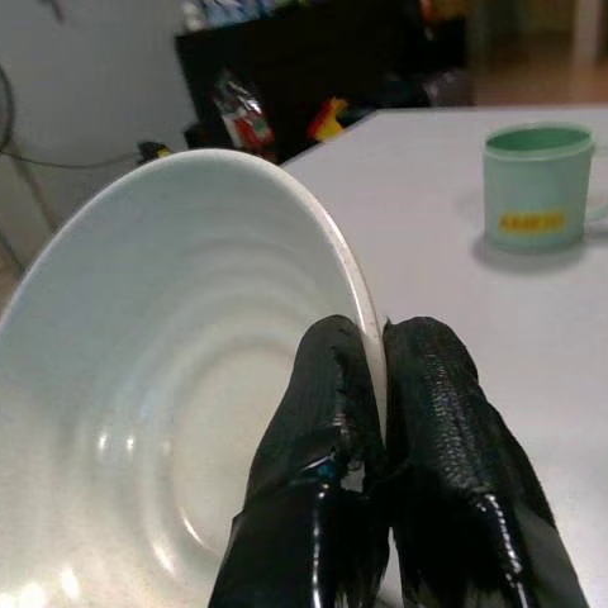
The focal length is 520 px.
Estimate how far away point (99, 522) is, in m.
0.163
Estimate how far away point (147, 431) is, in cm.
17.1
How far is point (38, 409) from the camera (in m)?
0.169
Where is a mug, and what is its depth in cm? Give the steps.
Location: (519, 199)
Opposite edges: (561, 124), (561, 246)
Size in the image = 246 - 124 = 122 px
Real size ~ 9.2 cm
Distance = focal length * real size / size in the image = 520 * 9.2 / 122 = 39.2 cm
